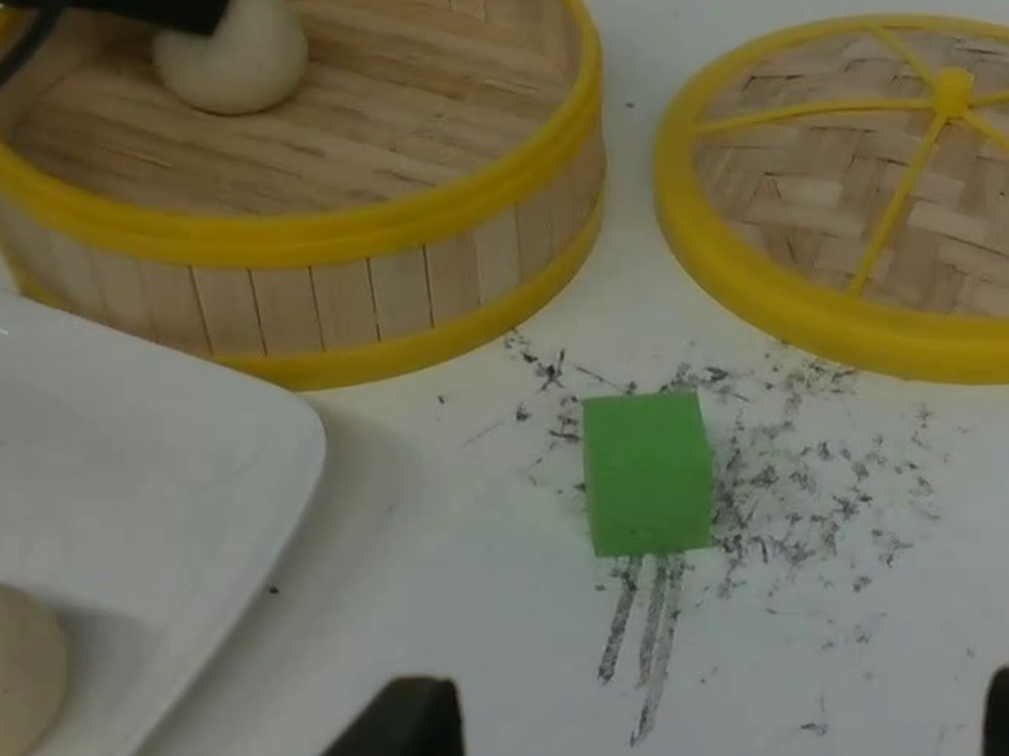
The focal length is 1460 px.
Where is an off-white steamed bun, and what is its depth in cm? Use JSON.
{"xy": [230, 72], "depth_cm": 54.5}
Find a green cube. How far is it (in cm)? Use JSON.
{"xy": [648, 441], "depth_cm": 42.9}
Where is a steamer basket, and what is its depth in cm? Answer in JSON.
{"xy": [324, 238], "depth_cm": 45.3}
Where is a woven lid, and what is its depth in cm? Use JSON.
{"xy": [949, 198], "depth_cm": 52.6}
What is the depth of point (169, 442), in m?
0.46
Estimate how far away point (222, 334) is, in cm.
47.3
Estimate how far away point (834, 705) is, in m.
0.40
